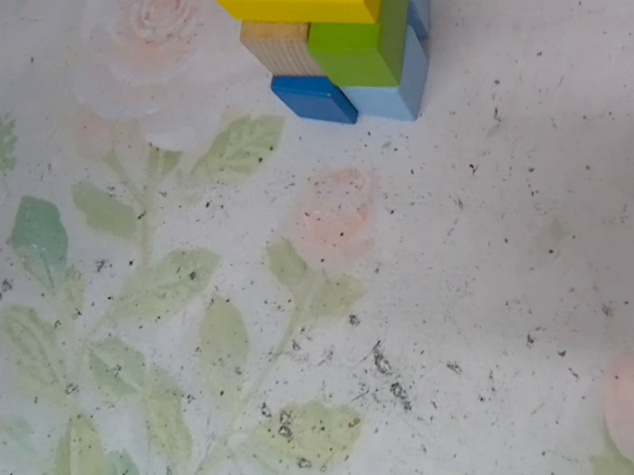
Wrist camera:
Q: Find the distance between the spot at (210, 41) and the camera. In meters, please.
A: 0.34 m.
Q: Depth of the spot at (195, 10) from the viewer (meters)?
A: Roughly 0.35 m.
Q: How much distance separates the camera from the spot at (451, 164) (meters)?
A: It's about 0.27 m away.
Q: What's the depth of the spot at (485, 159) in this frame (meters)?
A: Roughly 0.27 m.
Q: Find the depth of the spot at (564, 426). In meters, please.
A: About 0.23 m from the camera.
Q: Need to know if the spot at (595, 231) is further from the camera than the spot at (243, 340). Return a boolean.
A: False
